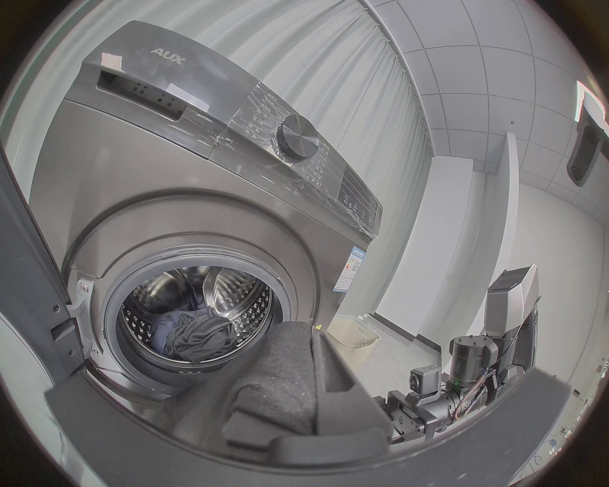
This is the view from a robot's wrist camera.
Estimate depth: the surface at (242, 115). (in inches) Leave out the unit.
5.7
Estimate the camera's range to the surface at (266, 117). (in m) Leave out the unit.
0.163
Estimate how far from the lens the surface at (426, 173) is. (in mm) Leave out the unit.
2025
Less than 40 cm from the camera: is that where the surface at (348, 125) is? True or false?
False.
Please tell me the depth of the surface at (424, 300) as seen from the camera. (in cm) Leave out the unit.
182.4
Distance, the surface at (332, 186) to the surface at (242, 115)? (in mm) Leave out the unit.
164
